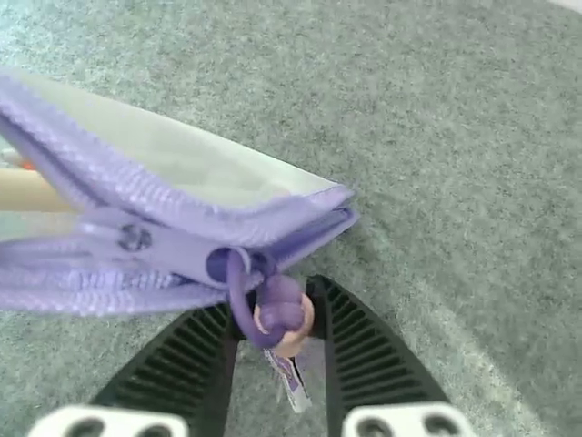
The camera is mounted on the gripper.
How much is the distance from pixel <527, 277> to the pouch @ <164, 228>?
a: 50.5 cm
b: 23.3 cm
Answer: b
Which has the larger depth value, pixel <423, 329> or the pouch @ <164, 228>?
a: the pouch @ <164, 228>
b: pixel <423, 329>
Answer: b
depth of pixel <467, 236>
a: 2.5 cm
b: 5.4 cm
c: 11.9 cm
d: 26.3 cm
Answer: d
From the camera, how far is pixel <501, 32>?
a: 47.4 cm
b: 33.2 cm
c: 23.2 cm
d: 67.8 cm
Answer: b
How far does the camera sit from pixel <231, 307>?
a: 18.9 cm
b: 10.6 cm
c: 6.0 cm
Answer: b
